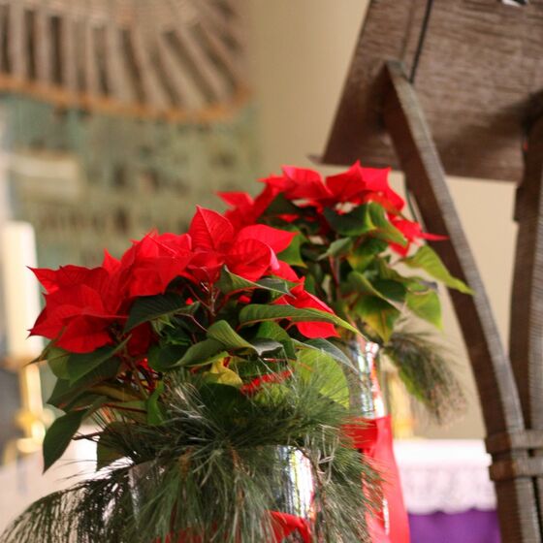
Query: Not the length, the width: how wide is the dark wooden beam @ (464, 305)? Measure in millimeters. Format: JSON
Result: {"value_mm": 43}
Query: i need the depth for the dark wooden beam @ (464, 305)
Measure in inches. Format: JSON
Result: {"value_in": 85.4}
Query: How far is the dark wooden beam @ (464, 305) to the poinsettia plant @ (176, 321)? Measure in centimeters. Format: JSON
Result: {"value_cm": 61.4}
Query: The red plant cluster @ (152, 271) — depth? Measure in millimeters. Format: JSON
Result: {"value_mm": 1640}
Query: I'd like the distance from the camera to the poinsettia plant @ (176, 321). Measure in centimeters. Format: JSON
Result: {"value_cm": 167.2}
